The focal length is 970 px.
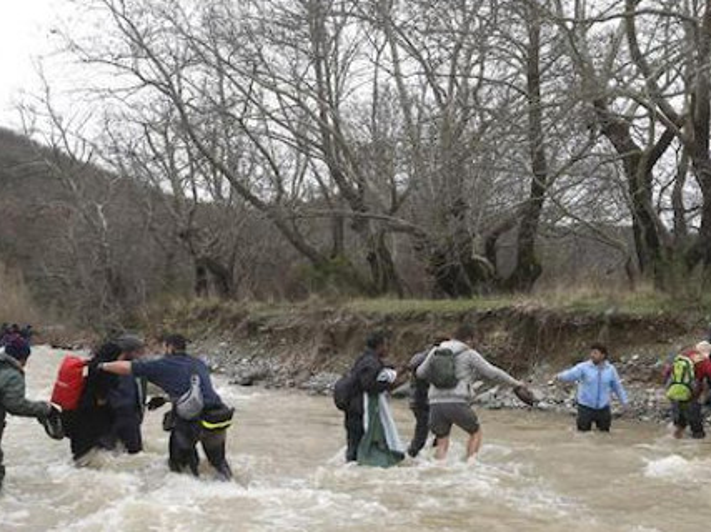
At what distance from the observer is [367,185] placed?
2537 cm

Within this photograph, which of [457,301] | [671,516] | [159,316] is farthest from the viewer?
[159,316]

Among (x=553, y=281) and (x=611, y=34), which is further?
(x=553, y=281)

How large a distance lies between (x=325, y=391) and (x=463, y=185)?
210 inches

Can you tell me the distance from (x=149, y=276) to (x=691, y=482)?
3666cm

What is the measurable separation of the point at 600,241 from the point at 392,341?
5.90 meters

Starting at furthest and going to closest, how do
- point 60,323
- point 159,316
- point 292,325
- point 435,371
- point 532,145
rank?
point 60,323 → point 159,316 → point 292,325 → point 532,145 → point 435,371

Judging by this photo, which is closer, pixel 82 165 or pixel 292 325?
pixel 292 325

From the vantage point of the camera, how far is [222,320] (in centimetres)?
3086

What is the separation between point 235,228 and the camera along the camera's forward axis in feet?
121

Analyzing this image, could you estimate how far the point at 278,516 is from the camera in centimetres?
875

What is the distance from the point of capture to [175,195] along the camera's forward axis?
1397 inches

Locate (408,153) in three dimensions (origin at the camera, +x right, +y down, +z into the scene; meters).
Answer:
(1.21, -2.56, 22.15)

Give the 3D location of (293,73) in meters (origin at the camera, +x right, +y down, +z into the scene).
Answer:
(-1.61, -5.08, 25.96)

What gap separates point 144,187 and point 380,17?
59.1 ft

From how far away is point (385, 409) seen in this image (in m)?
10.6

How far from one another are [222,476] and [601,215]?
46.2 ft

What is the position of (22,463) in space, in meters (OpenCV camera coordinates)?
(-3.82, 2.27, 11.57)

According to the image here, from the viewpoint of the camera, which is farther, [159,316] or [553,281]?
[159,316]

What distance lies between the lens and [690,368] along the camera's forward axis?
12381mm

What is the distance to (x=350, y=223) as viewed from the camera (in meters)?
30.5

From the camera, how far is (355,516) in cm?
871

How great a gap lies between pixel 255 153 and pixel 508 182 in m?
14.2
